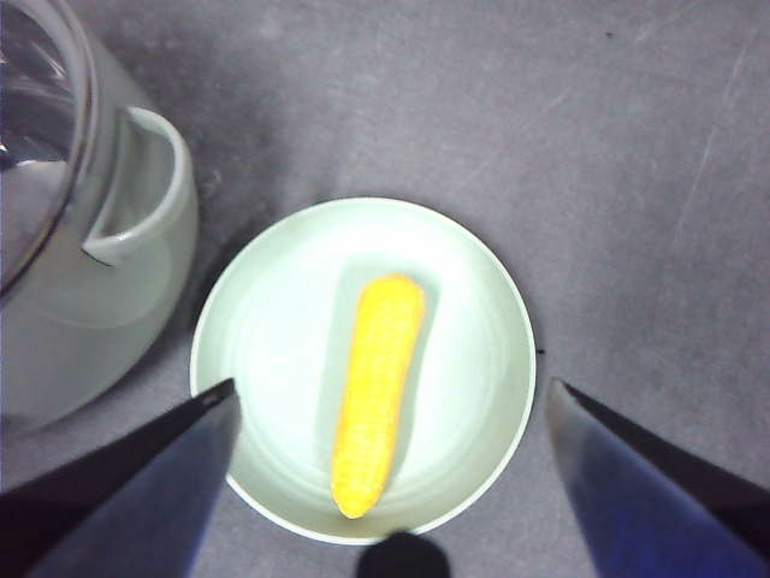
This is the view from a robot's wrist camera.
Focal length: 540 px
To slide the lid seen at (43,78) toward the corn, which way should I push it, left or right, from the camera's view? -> right
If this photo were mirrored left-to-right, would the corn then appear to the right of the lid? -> no
